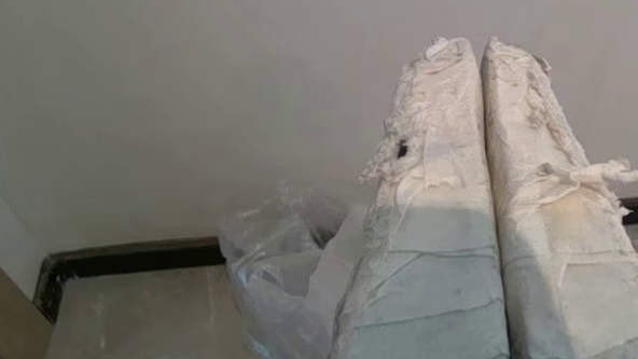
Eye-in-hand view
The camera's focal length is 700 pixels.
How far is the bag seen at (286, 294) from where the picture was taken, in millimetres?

640mm

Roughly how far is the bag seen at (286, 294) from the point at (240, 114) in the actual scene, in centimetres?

20.0cm

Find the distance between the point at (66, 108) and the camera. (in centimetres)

72.8cm

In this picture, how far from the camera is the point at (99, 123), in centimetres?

74.8cm

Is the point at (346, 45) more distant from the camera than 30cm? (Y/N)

Y

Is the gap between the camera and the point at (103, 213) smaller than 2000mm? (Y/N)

Y

